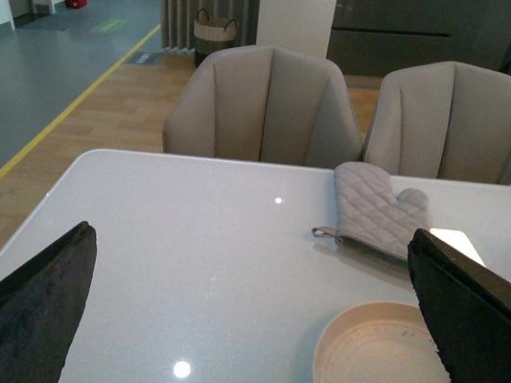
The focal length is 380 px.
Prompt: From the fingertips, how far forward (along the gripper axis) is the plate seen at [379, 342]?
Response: Looks like 0.196 metres.

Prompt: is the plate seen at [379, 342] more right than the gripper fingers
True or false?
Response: true

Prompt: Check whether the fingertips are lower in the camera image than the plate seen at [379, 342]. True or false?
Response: False.

